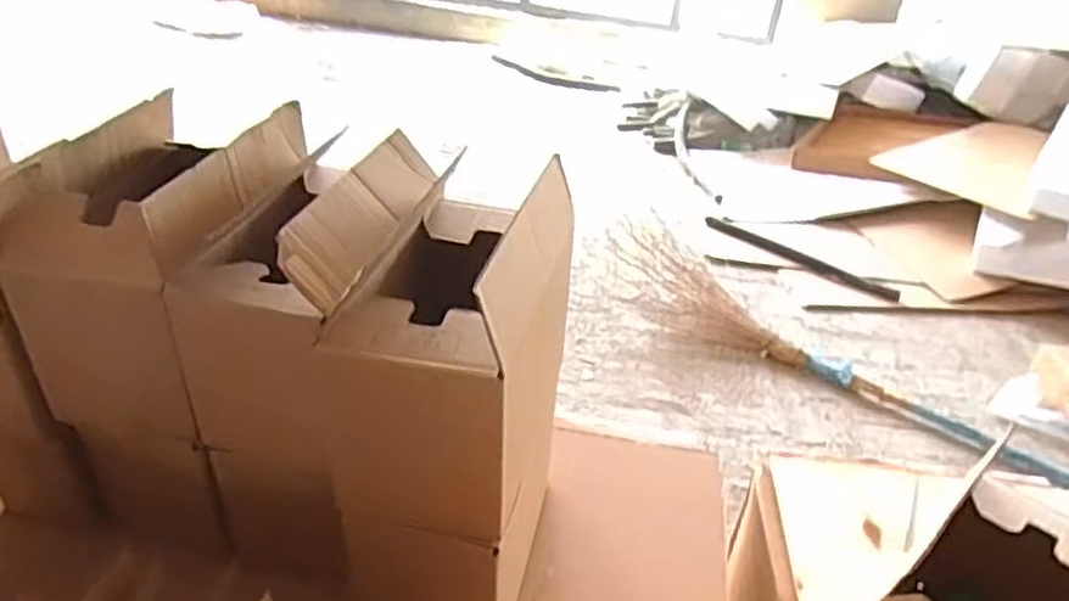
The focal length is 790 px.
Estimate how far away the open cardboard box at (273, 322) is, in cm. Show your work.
Edges: (397, 132), (268, 467)
True size ≈ 30.1 cm
Size in pixels = √((397 − 268)² + (467 − 132)²) = 359 px
Distance = focal length × true size / size in pixels = 790 × 30.1 / 359 = 66.2 cm
